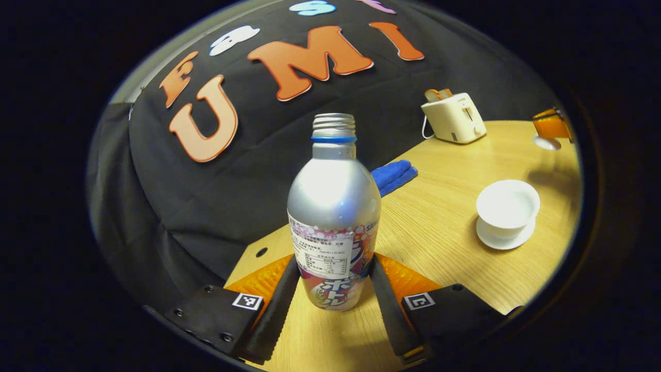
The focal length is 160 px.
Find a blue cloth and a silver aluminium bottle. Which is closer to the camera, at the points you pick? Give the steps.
Blue cloth: pixel (395, 173), depth ≈ 36.3 cm
Silver aluminium bottle: pixel (333, 202), depth ≈ 8.2 cm
Compare the depths: 8.2 < 36.3
Closer: silver aluminium bottle
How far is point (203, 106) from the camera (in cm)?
34.4
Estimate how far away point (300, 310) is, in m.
0.180
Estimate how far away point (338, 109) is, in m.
0.426
